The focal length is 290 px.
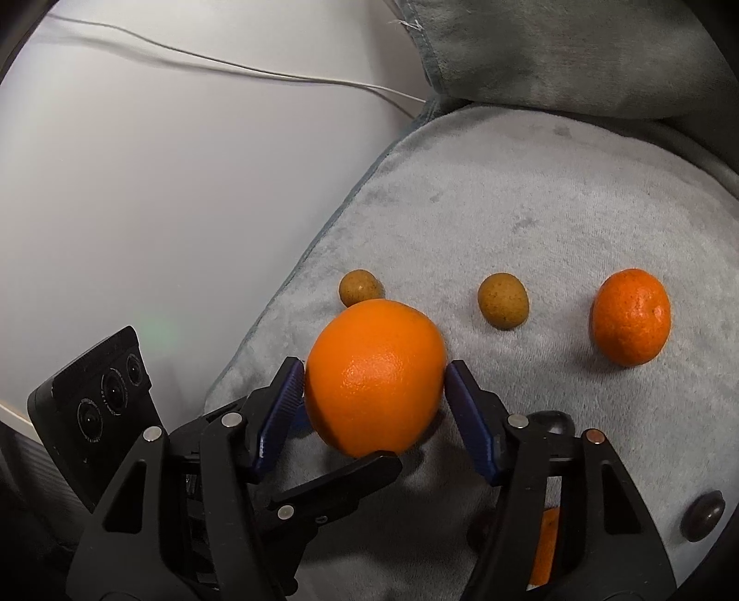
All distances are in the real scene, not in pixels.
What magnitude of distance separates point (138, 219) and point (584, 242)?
0.29 metres

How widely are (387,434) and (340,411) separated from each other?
0.02 m

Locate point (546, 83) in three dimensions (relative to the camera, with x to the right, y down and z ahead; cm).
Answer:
(13.1, -15.6, 13.9)

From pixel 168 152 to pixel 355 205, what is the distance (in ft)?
0.54

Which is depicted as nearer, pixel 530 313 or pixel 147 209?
pixel 530 313

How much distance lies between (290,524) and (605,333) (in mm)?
141

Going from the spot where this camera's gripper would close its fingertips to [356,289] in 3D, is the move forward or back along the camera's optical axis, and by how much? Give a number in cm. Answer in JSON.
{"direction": "forward", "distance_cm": 4.2}

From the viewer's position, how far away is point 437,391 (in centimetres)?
11.2

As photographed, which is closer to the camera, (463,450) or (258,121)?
(463,450)

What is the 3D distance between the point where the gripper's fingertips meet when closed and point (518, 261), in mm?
96

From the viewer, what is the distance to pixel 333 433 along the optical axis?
10.5 cm

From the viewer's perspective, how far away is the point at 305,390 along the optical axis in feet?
0.39

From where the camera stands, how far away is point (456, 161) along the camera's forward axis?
196 mm

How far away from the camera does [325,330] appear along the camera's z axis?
12.5cm

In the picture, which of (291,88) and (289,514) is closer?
(289,514)

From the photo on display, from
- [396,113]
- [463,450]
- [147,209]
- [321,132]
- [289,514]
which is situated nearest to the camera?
[289,514]

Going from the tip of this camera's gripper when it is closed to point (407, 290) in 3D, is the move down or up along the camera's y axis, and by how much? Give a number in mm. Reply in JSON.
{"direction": "up", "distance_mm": 38}

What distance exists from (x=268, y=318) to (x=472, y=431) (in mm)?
205

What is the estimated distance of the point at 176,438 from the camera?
2.53 inches

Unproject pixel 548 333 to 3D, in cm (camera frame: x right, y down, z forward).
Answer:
(8.4, 2.0, 11.7)

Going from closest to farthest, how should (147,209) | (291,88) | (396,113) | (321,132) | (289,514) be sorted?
(289,514)
(147,209)
(291,88)
(321,132)
(396,113)

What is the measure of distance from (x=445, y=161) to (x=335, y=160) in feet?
0.32

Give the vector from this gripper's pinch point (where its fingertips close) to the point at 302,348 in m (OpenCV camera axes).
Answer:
(-0.051, 0.004, 0.071)

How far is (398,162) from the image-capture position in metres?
0.23

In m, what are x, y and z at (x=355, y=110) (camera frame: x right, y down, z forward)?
(-0.015, -0.165, 0.221)

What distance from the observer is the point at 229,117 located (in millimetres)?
166

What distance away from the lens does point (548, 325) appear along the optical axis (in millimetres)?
118
